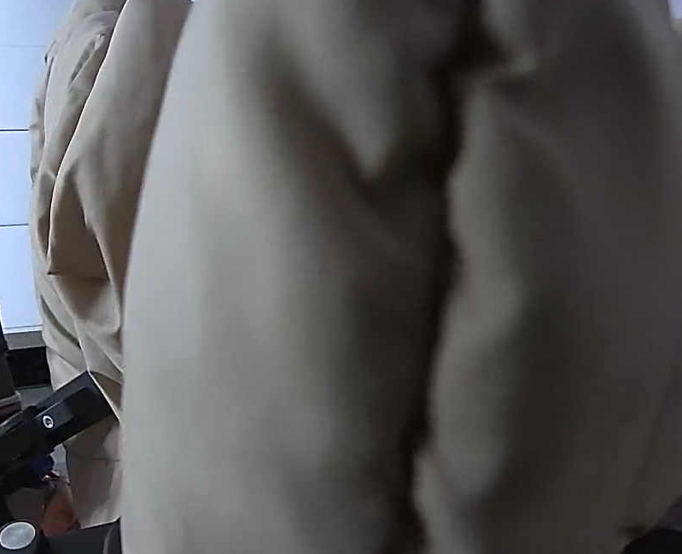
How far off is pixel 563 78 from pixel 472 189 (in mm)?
15

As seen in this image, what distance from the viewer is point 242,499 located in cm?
5.4

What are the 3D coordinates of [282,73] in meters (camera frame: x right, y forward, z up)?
(-0.006, 0.049, 0.020)

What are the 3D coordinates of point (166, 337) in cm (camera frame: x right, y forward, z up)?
(-2.0, 5.7, -0.7)

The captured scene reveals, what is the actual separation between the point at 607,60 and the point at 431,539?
0.054 m

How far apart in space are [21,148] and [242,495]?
224.0 cm

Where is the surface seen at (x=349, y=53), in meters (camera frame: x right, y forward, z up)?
(0.001, 0.048, 0.022)

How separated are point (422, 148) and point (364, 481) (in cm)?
3.4

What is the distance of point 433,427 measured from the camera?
0.168 ft

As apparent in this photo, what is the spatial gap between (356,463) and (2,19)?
250.8 cm

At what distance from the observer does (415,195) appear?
0.050 metres

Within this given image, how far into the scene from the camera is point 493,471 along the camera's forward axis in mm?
50

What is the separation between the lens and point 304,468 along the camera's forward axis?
0.170 feet

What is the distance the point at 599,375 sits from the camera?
5.0 centimetres

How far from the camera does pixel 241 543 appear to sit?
0.055 meters

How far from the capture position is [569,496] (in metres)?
0.051

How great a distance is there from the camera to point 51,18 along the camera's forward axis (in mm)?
1857
